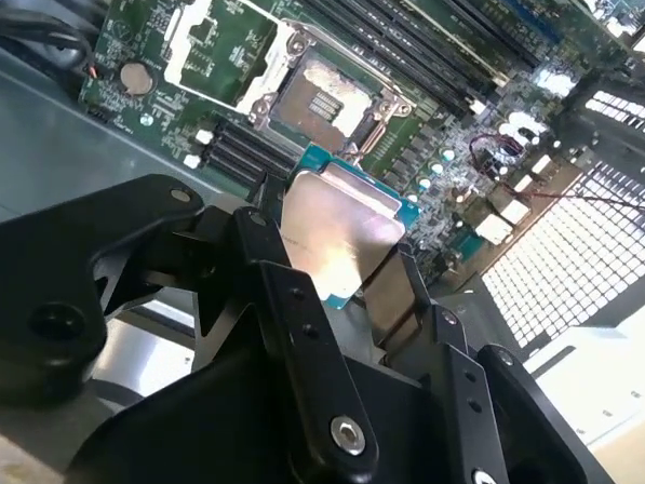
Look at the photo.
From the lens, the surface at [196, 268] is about 0.103 m away.
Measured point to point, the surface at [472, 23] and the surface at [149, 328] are 0.255 m apart.
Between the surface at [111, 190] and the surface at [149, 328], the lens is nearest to the surface at [111, 190].
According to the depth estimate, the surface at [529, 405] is 0.097 m from the camera.
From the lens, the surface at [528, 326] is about 0.264 m away.
